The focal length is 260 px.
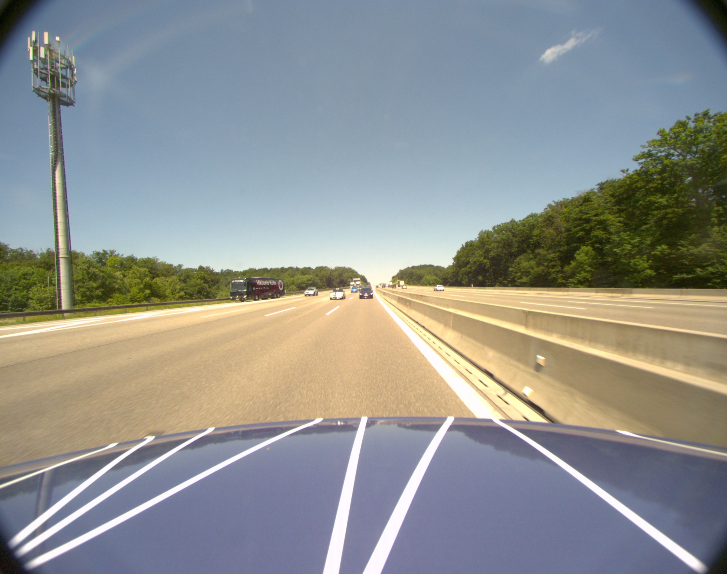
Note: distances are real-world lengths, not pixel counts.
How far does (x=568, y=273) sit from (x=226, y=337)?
2593 inches

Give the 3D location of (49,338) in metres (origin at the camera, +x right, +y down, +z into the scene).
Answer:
(-12.09, 1.84, 9.77)

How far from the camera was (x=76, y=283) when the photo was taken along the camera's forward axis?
1588 inches

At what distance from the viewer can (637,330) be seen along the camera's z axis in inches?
332

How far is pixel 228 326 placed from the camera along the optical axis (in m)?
11.5

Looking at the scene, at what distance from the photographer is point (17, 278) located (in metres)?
39.5

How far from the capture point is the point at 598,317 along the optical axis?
11.5 meters

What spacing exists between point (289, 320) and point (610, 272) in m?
64.2

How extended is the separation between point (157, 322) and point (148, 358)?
927 cm

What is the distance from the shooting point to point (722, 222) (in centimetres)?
3454

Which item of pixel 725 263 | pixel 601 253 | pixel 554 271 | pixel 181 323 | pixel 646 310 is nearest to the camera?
pixel 181 323

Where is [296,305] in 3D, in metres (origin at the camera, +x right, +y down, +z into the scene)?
(-6.41, 1.48, 23.90)

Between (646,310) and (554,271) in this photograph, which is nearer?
(646,310)

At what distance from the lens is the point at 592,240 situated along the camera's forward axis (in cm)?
5106

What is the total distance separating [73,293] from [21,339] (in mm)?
44810

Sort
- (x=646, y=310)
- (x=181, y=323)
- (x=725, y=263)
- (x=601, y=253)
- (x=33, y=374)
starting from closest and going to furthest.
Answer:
(x=33, y=374) < (x=181, y=323) < (x=646, y=310) < (x=725, y=263) < (x=601, y=253)

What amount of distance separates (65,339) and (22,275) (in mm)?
52304

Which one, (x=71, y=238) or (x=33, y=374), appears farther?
(x=71, y=238)

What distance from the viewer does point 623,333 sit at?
785 centimetres

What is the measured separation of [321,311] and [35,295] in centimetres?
5267

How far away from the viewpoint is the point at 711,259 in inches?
1293

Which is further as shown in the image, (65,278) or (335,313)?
(65,278)

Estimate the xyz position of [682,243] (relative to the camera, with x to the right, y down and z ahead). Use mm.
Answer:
(43722, -6350, 35142)
